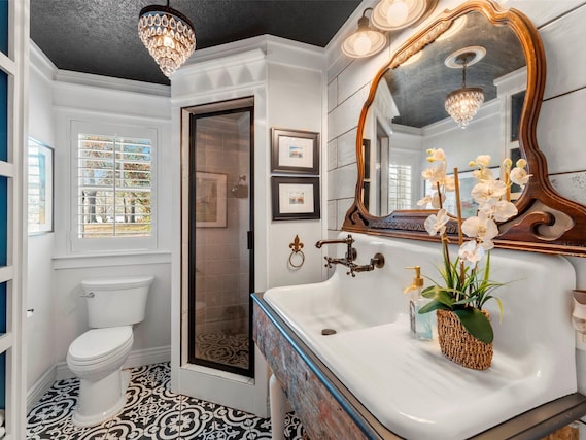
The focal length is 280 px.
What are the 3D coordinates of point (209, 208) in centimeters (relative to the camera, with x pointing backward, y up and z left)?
(-210, 8, 62)

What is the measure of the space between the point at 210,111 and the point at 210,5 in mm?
657

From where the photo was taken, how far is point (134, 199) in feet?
7.66

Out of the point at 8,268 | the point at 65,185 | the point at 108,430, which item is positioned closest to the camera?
the point at 8,268

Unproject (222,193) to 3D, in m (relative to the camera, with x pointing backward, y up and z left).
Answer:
(-2.09, 0.20, 0.52)

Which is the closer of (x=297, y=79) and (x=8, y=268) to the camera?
(x=8, y=268)

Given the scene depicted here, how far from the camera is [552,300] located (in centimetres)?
65

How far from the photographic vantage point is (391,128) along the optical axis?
1.25 metres

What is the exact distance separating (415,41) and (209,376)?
88.0 inches

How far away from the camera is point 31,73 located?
1841mm

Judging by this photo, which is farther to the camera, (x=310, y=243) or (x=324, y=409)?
(x=310, y=243)

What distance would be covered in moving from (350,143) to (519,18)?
2.95ft

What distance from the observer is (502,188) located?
686 millimetres

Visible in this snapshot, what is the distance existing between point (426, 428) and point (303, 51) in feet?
6.46

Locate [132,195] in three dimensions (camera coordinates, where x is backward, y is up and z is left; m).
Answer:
(-2.33, 0.20, 1.32)

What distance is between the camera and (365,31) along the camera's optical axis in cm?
132

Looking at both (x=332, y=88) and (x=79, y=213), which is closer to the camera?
(x=332, y=88)

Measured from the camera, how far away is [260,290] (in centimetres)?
180

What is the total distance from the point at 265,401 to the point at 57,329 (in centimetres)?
171

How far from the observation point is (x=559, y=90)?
70 cm

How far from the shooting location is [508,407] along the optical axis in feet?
1.92

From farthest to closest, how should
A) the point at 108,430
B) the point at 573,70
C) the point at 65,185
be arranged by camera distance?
the point at 65,185 → the point at 108,430 → the point at 573,70

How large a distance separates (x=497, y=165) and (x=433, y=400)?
0.66 metres
